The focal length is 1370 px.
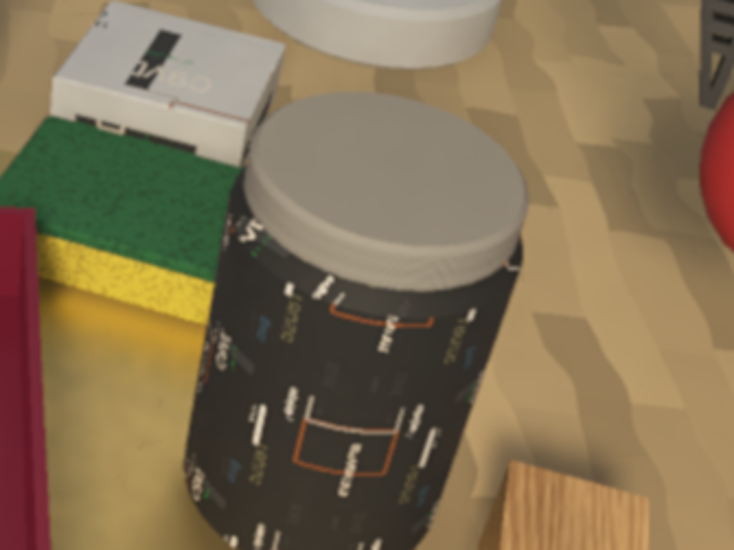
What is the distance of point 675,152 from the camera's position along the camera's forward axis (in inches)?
27.57

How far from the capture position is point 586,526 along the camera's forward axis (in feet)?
1.399

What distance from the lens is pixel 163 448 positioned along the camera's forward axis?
0.467 metres

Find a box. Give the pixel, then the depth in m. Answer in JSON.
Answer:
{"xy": [169, 82], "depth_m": 0.600}

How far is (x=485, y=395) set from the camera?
526 millimetres

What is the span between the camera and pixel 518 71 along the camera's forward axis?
0.736 meters

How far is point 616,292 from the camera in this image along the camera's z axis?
1.954ft

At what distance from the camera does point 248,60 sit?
629 mm

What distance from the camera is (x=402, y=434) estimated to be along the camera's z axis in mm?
397

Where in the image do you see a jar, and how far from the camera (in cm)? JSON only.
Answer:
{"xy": [349, 329], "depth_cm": 36.9}
